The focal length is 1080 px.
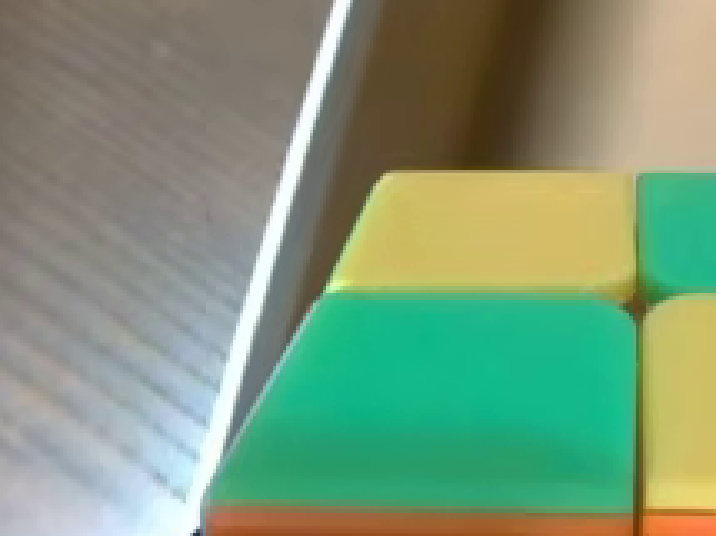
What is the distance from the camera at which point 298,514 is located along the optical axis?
0.066 m

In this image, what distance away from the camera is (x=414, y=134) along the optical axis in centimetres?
20.1

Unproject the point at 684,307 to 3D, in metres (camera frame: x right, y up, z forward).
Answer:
(0.024, -0.003, 0.077)

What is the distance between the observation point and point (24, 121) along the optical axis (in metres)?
0.279

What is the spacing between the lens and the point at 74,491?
278 mm

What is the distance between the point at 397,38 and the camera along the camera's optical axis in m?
0.174

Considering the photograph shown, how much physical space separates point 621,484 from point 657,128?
7.24 inches

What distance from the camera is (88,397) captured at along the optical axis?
0.907ft

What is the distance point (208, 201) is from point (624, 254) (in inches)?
7.46

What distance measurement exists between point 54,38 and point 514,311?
0.220 m

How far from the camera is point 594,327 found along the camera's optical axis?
77 millimetres

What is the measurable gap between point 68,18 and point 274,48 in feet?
0.167

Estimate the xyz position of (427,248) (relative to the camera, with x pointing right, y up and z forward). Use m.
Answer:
(0.006, 0.002, 0.089)

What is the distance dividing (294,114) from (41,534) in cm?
11.3

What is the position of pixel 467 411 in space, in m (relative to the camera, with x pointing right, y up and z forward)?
(0.007, -0.009, 0.071)

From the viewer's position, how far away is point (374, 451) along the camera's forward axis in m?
0.069

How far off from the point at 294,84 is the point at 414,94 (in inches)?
2.81

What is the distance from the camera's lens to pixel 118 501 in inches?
10.83
